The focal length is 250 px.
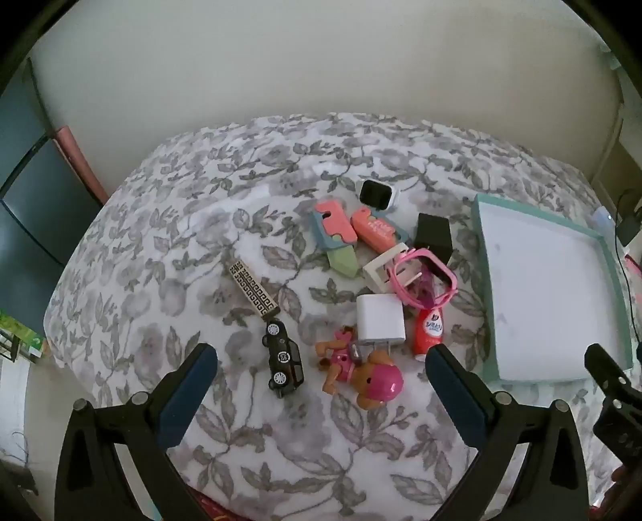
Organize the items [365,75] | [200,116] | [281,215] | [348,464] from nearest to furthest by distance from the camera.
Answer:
[348,464] < [281,215] < [365,75] < [200,116]

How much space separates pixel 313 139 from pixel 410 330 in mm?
388

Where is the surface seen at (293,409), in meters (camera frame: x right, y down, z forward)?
(-0.024, 0.121, 0.199)

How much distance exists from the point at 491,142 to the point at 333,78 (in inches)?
15.06

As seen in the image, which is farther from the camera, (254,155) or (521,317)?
(254,155)

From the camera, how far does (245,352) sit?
0.762 feet

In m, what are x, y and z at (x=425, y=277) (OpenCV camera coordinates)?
(0.094, 0.002, 0.206)

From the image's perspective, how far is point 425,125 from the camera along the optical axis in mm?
418

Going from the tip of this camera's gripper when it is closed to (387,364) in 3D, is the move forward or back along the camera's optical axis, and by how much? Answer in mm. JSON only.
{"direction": "forward", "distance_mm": 50}

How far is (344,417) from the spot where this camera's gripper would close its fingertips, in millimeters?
109

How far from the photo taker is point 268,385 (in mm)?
212

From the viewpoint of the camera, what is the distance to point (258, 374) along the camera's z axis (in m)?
0.219

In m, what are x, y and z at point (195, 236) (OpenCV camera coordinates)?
(-0.184, -0.058, 0.329)

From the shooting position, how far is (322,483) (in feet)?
0.518

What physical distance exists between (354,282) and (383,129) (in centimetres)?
35.0

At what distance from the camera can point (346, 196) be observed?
0.327 metres

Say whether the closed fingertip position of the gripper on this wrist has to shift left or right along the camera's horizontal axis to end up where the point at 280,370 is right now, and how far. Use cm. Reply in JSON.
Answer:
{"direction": "left", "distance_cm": 3.2}

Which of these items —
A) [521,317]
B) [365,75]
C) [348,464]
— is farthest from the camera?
[365,75]

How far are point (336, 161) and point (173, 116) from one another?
2.102ft

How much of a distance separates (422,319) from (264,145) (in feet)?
1.425

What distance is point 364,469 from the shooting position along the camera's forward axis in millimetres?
161

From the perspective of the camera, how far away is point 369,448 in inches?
6.74

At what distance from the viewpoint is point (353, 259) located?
0.258 m

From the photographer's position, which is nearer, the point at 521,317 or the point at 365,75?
the point at 521,317

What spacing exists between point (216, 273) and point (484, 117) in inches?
25.41

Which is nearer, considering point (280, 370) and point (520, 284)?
point (280, 370)

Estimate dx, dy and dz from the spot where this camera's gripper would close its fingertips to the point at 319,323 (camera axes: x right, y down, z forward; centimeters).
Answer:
(0.0, 1.2, 10.9)
